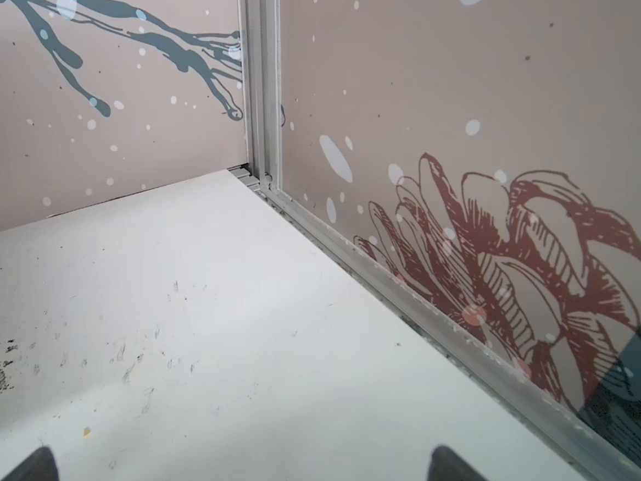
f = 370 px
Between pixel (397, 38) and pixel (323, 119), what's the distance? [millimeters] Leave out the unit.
126

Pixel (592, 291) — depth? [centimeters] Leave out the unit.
26.7

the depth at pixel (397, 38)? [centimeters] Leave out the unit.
31.9

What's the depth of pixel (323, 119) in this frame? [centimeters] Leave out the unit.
42.8

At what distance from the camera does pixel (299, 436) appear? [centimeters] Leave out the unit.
21.3

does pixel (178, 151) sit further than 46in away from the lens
no

